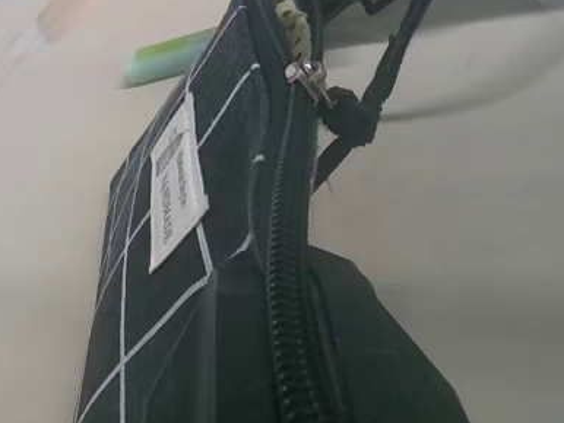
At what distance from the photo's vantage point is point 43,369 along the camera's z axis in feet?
0.637

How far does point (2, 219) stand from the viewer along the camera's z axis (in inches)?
10.84

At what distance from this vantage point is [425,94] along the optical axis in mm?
270

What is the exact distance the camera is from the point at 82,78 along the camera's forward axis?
39.0 cm

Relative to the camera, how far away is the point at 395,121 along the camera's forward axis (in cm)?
25.8

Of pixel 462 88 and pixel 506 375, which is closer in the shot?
pixel 506 375

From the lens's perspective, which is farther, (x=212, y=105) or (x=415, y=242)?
(x=415, y=242)

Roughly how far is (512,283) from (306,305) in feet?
0.421

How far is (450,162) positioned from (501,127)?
2.9 centimetres

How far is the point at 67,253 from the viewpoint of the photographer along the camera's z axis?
9.50 inches

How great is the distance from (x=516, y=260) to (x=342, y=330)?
0.442ft

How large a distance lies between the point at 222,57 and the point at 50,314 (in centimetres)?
12.3

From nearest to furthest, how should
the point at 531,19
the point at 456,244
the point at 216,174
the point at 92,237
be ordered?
the point at 216,174, the point at 456,244, the point at 92,237, the point at 531,19

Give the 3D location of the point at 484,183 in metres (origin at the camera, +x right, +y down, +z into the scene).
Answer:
(0.072, -0.010, 0.217)

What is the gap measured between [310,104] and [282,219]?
1.37 inches

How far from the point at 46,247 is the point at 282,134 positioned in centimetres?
17.9

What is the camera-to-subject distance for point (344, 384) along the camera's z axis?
0.063 m

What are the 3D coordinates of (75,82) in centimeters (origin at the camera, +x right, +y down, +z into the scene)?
(-14.1, -8.9, 38.6)

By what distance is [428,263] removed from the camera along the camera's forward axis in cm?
19.3

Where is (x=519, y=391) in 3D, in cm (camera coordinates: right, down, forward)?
(6.1, 4.7, 15.3)

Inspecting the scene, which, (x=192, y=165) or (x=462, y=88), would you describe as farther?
(x=462, y=88)

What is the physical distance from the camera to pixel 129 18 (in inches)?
18.14

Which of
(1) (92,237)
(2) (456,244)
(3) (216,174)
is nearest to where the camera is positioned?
(3) (216,174)
